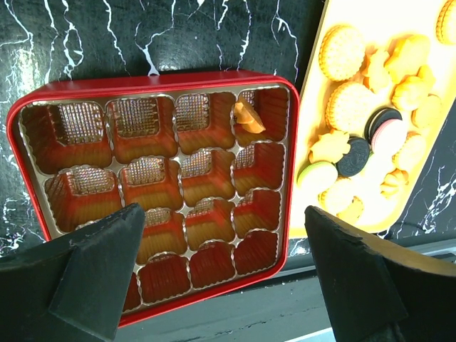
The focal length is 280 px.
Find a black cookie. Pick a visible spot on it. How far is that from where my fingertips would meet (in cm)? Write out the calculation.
Where the fingertips would meet: pixel (225, 209), depth: about 14.9 cm
Black cookie: pixel (352, 163), depth: about 30.9 cm
Forward = object depth - fingertip depth = 30.9 - 14.9 = 16.0 cm
Right of the fingertips: about 13.9 cm
Down from the fingertips: about -3.0 cm
Straight-line distance = sqrt(forward^2 + right^2 + down^2) = sqrt(16.0^2 + 13.9^2 + (-3.0)^2) = 21.4 cm
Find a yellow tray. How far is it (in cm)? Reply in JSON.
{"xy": [385, 21], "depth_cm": 26.8}
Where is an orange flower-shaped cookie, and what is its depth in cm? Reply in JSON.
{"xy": [331, 146], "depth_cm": 28.0}
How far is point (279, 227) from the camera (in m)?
0.254
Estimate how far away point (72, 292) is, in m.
0.080
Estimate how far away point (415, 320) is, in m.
0.065
